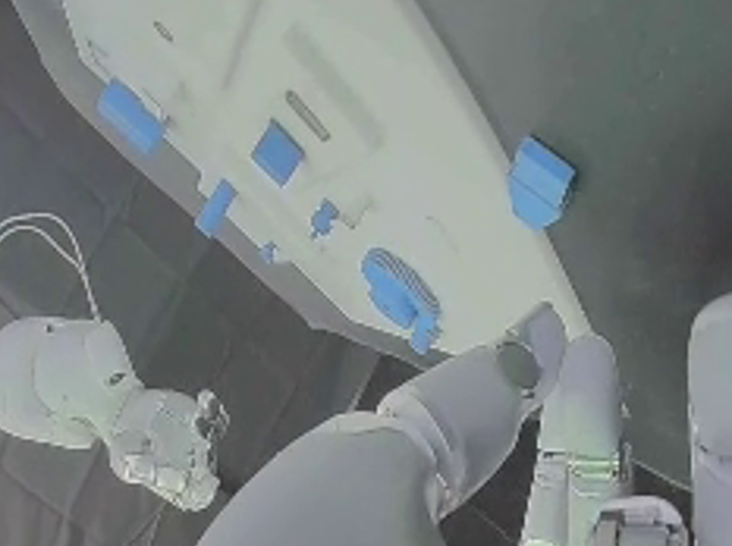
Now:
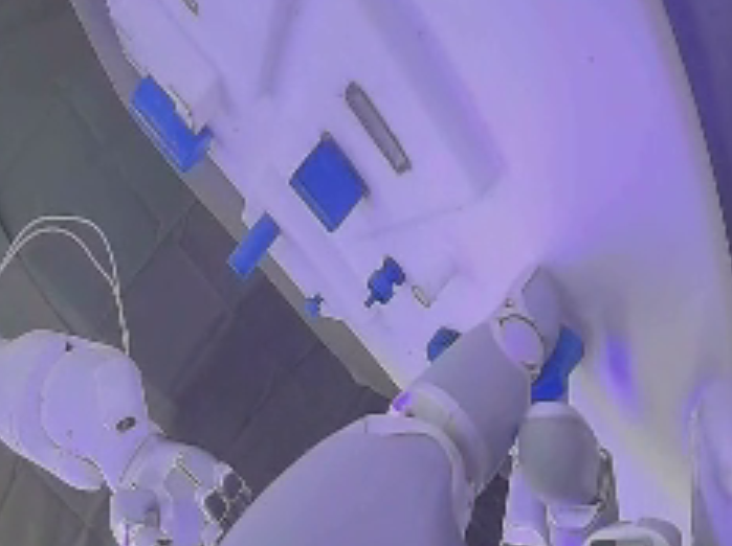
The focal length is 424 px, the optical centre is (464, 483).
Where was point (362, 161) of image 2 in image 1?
[299, 136]
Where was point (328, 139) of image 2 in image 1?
[275, 124]
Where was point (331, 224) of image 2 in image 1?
[281, 181]
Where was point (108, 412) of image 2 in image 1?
[99, 372]
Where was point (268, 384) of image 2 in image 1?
[228, 345]
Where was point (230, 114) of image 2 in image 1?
[189, 105]
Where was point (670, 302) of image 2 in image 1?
[489, 192]
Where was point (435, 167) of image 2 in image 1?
[343, 135]
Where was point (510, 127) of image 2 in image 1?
[383, 107]
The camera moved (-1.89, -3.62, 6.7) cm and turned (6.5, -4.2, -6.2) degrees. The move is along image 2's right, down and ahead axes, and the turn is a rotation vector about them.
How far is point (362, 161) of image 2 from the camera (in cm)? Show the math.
Match in image 1: (299, 136)
Lens distortion: too large to triangulate
Depth by eye ≈ 12.0 cm
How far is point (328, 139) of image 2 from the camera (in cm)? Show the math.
Match in image 1: (275, 124)
Lens distortion: too large to triangulate
Depth by eye ≈ 12.0 cm
